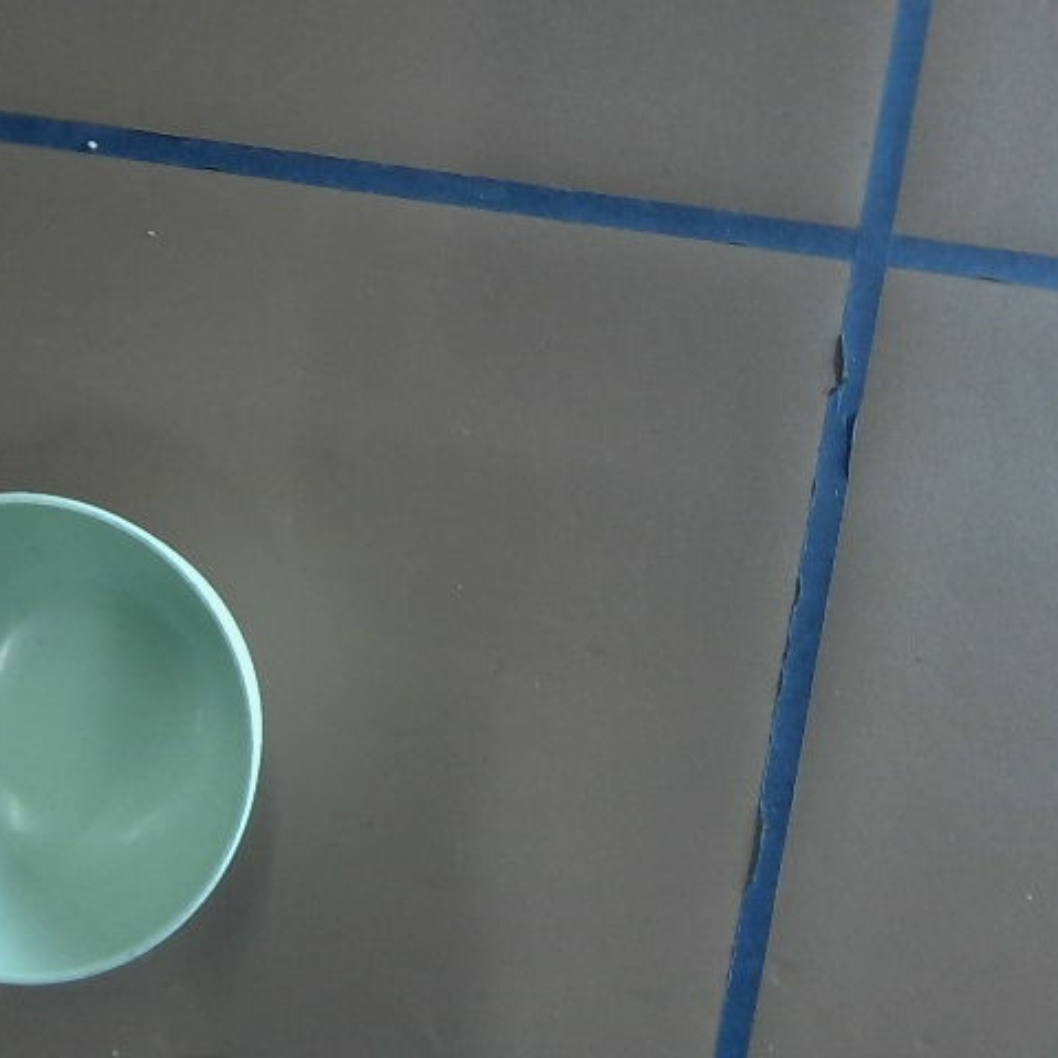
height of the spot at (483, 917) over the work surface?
approx. 0.0 cm
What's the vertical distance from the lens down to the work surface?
approx. 32.7 cm
